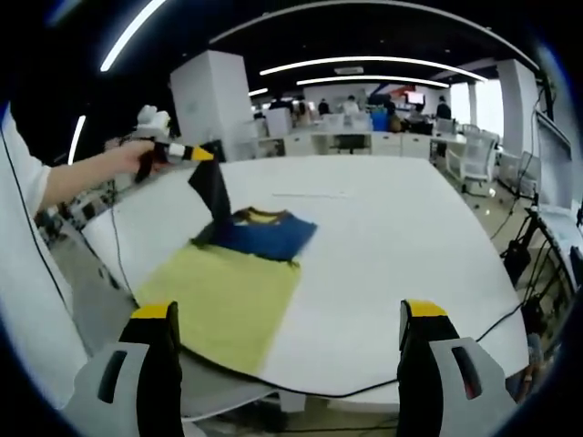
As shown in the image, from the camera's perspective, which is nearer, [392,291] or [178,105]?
[392,291]

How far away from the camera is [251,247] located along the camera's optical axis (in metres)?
0.463

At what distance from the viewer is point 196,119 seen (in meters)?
2.770

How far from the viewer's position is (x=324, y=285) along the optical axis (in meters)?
0.338

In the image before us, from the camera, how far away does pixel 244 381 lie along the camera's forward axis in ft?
0.642

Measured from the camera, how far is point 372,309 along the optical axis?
272mm

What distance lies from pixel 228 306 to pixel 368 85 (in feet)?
30.234

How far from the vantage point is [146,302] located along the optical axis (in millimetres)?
331

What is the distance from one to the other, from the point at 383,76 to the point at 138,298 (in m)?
8.238

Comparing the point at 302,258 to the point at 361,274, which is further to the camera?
the point at 302,258

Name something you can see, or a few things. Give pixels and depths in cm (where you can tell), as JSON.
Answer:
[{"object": "yellow-green template", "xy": [223, 305], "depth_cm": 32.4}, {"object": "white table", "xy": [401, 263], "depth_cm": 34.0}, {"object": "thin black cable", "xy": [500, 323]}, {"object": "garment", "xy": [264, 232], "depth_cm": 51.3}]

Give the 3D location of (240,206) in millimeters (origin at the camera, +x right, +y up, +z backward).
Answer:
(-179, 47, -700)

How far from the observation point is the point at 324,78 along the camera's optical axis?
237.87 inches

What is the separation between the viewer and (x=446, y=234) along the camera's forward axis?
373mm

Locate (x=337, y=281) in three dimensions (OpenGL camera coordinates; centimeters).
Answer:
(9.1, -11.7, -33.9)

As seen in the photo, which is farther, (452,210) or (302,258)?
(452,210)

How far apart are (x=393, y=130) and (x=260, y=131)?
193.5cm

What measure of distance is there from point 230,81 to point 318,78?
509.3 centimetres
